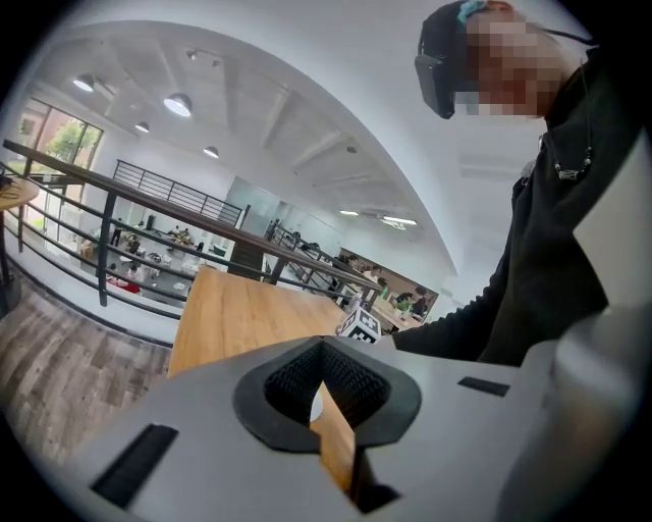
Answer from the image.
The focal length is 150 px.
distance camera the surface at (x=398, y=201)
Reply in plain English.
The camera sees the surface at (x=398, y=201) at a depth of 150.6 in.

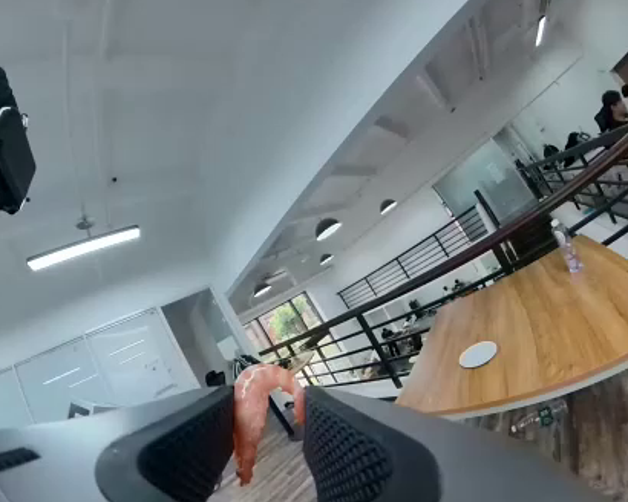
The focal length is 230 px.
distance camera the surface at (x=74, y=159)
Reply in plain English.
The camera sees the surface at (x=74, y=159) at a depth of 59.5 in.

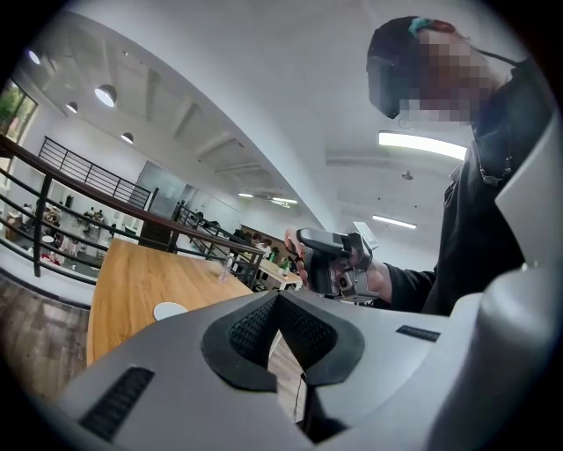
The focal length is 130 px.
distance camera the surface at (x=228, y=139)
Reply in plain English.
The camera sees the surface at (x=228, y=139) at a depth of 129.7 in.

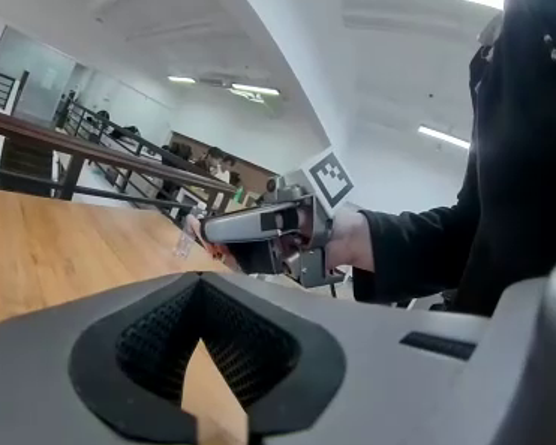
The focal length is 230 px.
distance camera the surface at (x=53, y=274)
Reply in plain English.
The camera sees the surface at (x=53, y=274) at a depth of 14.1 in.

